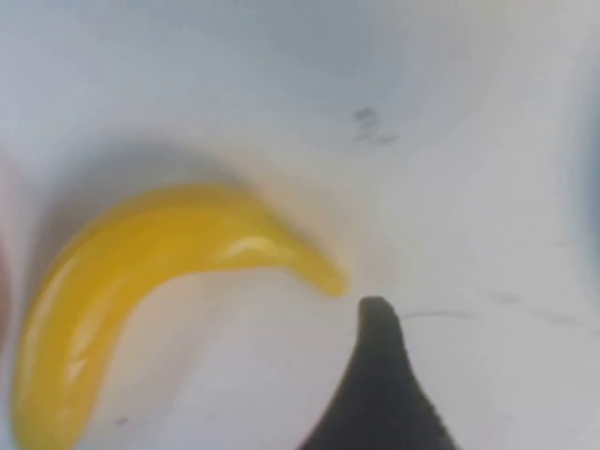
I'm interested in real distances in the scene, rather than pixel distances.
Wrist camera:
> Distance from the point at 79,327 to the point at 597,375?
197 millimeters
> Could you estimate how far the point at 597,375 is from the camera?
204 millimeters
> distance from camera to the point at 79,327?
229 millimeters
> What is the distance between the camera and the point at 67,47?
228 millimeters
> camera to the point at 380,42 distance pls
202 millimeters
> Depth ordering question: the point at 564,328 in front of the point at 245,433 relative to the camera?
yes
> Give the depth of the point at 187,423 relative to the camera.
249 millimeters
